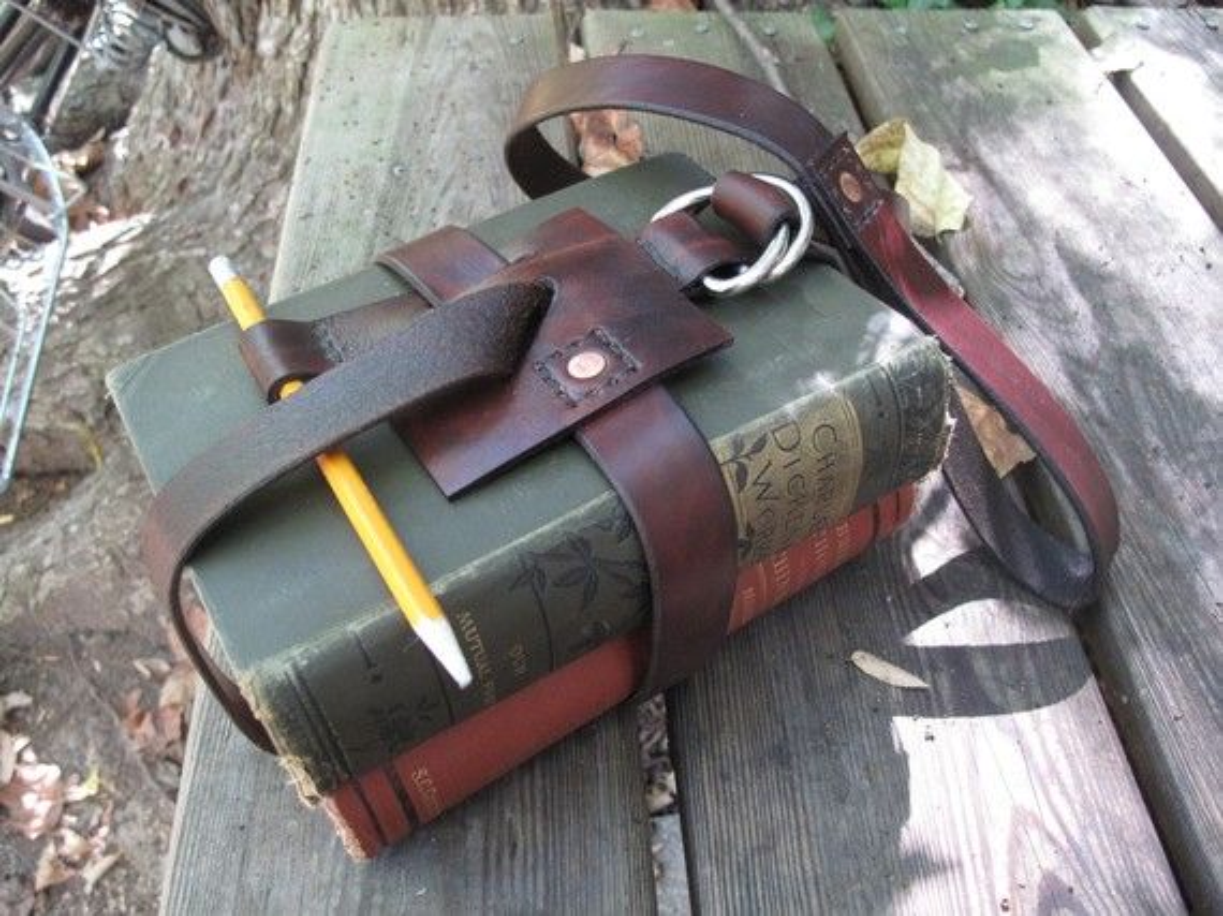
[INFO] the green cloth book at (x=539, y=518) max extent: 217 mm.
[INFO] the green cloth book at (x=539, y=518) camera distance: 467 mm.
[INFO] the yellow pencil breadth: 8 mm.
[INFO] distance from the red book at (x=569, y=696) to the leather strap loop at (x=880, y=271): 179 mm.
